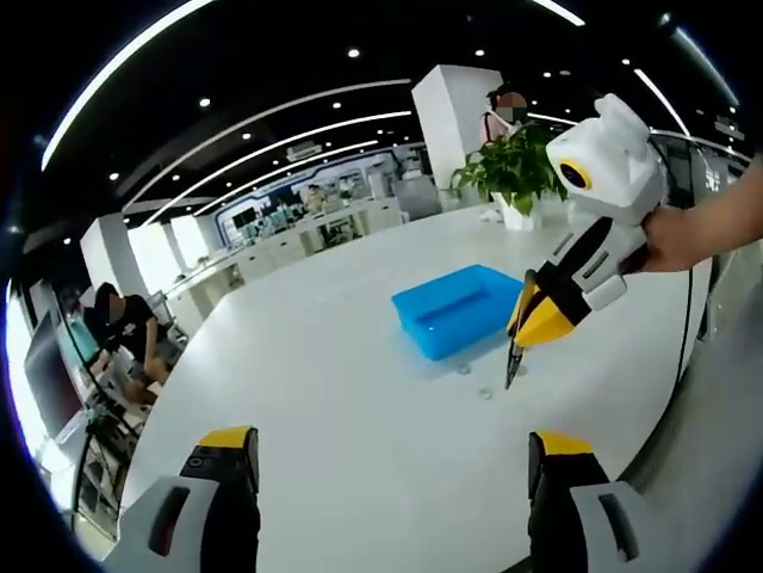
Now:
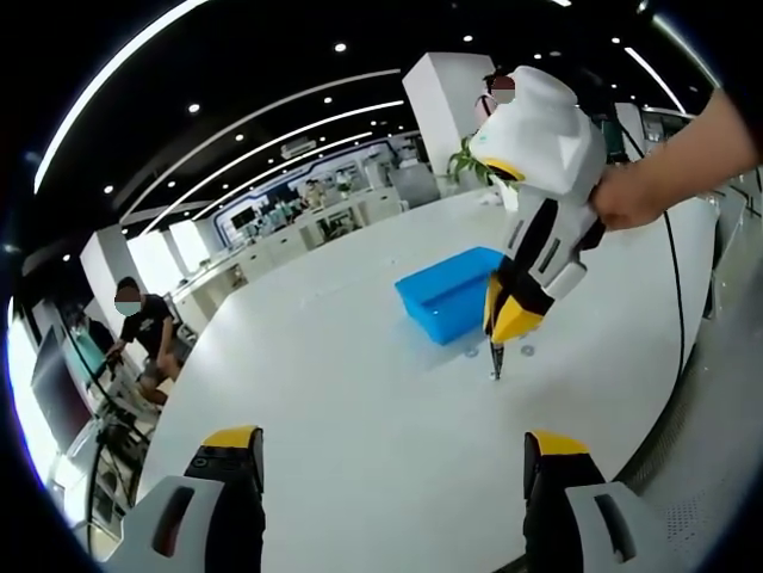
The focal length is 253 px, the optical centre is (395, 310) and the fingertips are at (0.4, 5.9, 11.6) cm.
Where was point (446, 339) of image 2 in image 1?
[439, 355]
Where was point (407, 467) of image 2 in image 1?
[399, 476]
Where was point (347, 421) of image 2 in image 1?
[340, 429]
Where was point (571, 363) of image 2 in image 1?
[572, 382]
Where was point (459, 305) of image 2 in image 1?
[455, 321]
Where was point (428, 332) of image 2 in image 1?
[421, 347]
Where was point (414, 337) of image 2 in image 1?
[409, 350]
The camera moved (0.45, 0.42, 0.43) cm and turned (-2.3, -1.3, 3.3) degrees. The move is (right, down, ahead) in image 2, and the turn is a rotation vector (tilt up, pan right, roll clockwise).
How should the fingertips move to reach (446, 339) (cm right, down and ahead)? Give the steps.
In image 1: (439, 355)
Lens distortion: small
With the camera's turn undone = (439, 355) rotated by (2.3, 1.3, -3.3) degrees = (447, 342)
Shift in y = 342 - 339 = 3 px, too small to triangulate
Estimated depth ~ 30.8 cm
Right of the camera = (x - centre x) * depth / focal length = (446 - 395) * 30.8 / 253 = 6.2 cm
Down from the camera = (y - centre y) * depth / focal length = (339 - 310) * 30.8 / 253 = 3.5 cm
From the fingertips = (right, down, depth) - fingertips = (6.2, 3.5, 30.8) - (0.4, 5.9, 11.6) = (5.8, -2.4, 19.2) cm
Between the fingers? no
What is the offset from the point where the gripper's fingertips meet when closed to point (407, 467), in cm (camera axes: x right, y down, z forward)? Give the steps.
In image 1: (399, 476)
Lens distortion: too large to triangulate
Estimated depth ~ 19.5 cm
Right of the camera ~ 1.0 cm
Down from the camera ~ 14.0 cm
From the fingertips = (right, down, depth) - fingertips = (1.0, 14.0, 19.5) - (0.4, 5.9, 11.6) = (0.6, 8.1, 7.9) cm
Between the fingers? no
